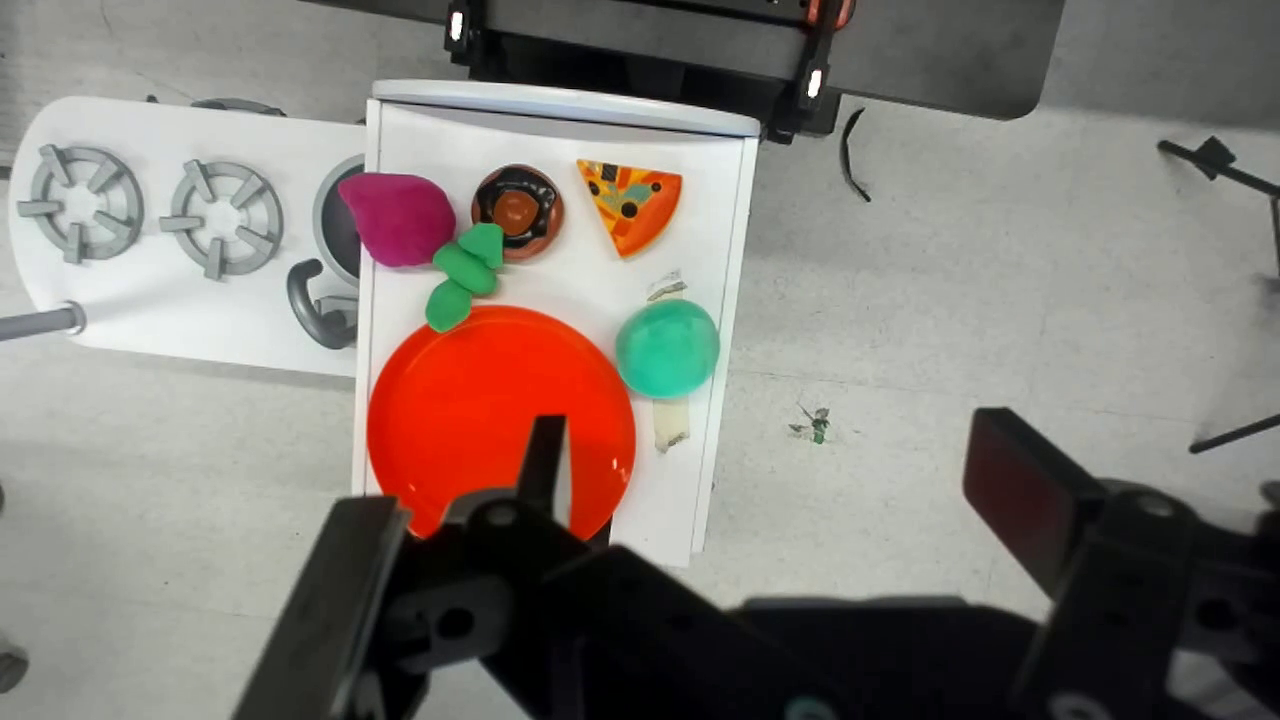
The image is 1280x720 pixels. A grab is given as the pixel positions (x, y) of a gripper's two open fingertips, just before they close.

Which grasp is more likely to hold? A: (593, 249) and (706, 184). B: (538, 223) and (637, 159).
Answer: A

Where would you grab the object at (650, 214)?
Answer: [[591, 219], [684, 166]]

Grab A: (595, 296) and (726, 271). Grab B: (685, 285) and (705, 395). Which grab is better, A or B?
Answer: B

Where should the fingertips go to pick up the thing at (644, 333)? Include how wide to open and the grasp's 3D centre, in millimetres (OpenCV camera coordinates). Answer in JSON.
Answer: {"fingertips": [[602, 348], [734, 344]], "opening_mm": 86, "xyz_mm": [20, -9, 478]}

